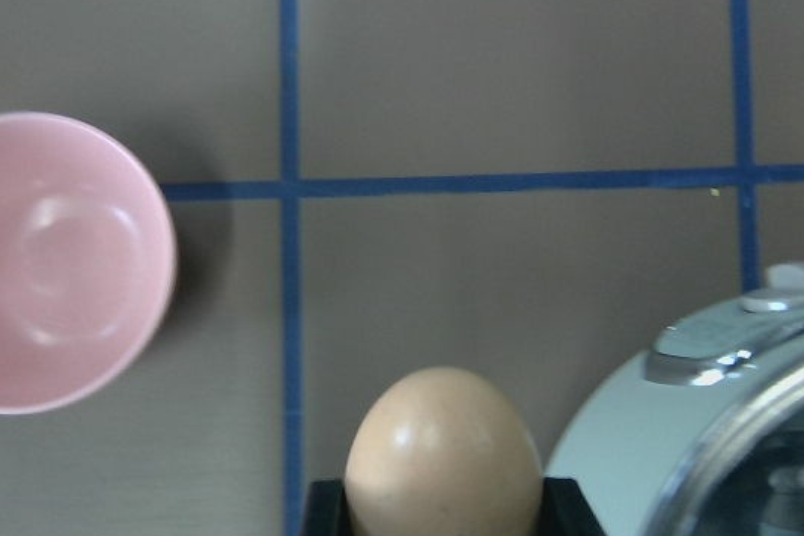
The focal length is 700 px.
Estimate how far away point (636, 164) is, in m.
0.374
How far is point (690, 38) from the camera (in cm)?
38.0
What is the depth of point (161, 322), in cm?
36.3
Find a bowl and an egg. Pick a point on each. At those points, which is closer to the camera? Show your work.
Bowl: at (39, 237), depth ≈ 35.3 cm
Egg: at (444, 485), depth ≈ 14.1 cm
Comparison: 14.1 < 35.3
Closer to the camera: egg
